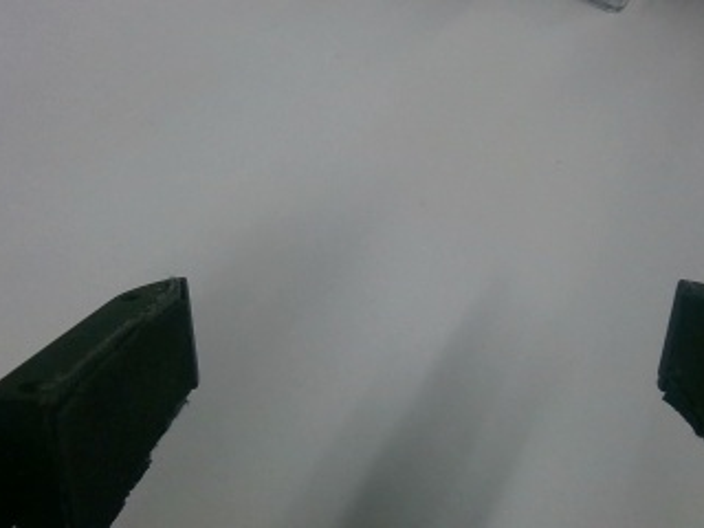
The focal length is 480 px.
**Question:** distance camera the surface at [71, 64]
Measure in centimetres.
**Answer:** 23.6 centimeters.

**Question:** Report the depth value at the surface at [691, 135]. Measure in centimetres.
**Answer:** 23.3 centimeters.

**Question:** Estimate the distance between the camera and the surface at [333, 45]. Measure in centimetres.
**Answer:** 25.5 centimeters.

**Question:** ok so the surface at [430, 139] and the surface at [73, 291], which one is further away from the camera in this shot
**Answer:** The surface at [430, 139].

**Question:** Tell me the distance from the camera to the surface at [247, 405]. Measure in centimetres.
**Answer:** 15.4 centimeters.

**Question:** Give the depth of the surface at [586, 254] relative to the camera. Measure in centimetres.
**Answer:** 19.1 centimeters.

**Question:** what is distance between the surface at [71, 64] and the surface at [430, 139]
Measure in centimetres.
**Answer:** 17.6 centimeters.

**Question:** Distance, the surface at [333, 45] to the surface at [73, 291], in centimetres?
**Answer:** 17.5 centimeters.

